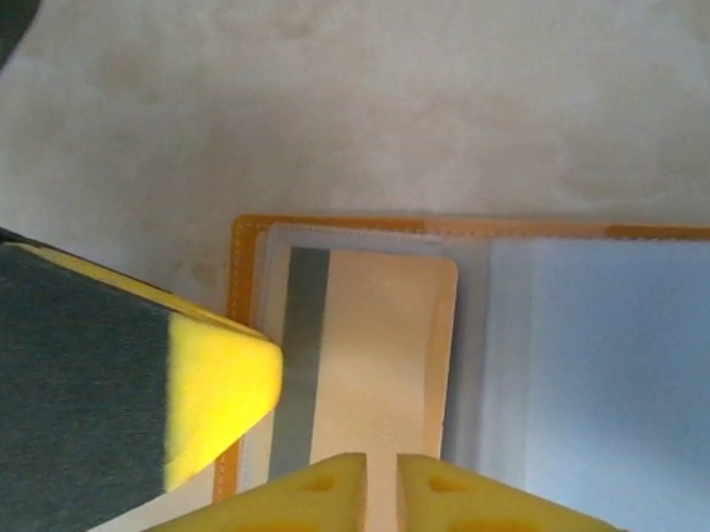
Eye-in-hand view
Q: the depth at the spot at pixel (590, 329)?
A: Roughly 0.122 m from the viewpoint.
Q: the depth at the spot at pixel (675, 525)?
A: Roughly 0.115 m from the viewpoint.
Q: the depth at the spot at pixel (389, 208)?
A: Roughly 0.152 m from the viewpoint.
